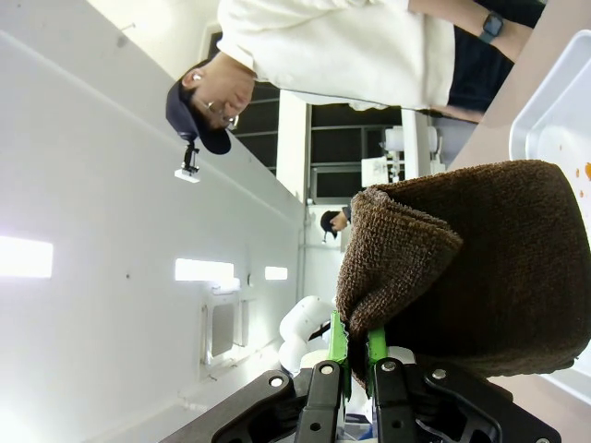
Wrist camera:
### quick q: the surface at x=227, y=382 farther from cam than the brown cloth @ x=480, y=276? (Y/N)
Y

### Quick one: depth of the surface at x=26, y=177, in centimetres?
Around 126.6 cm

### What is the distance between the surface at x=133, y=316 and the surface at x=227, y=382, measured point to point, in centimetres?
Around 164.3 cm

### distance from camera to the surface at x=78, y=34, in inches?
Around 56.9 in

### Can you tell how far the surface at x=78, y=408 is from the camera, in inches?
Around 57.8 in

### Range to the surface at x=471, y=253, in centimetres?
Around 12.8 cm

